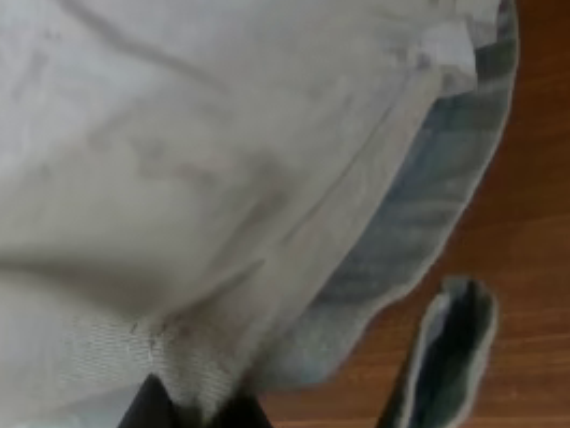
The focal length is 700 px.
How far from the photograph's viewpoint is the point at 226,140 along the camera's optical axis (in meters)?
0.30

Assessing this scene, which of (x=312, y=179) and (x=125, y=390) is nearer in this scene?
(x=312, y=179)

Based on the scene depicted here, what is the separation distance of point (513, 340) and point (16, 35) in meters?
0.26

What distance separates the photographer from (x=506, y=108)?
0.909 feet

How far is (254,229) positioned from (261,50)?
7.8 centimetres

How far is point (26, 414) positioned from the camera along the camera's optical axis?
1.134 feet

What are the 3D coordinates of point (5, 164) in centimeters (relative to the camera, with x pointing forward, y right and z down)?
(33.0, -13.8, -2.4)

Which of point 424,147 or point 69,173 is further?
point 69,173

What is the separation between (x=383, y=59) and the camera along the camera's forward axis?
28.0 cm

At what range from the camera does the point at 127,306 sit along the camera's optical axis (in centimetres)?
33.0

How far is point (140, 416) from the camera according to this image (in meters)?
0.08

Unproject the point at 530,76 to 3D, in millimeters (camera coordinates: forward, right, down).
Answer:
(281, 94, -54)

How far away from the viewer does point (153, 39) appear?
306mm

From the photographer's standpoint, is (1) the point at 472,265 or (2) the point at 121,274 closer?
(1) the point at 472,265

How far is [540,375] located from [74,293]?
20.4 cm

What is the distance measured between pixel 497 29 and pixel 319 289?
12.7 centimetres

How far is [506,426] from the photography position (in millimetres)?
287

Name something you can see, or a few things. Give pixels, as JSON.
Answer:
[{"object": "hem fabric", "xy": [196, 407]}]
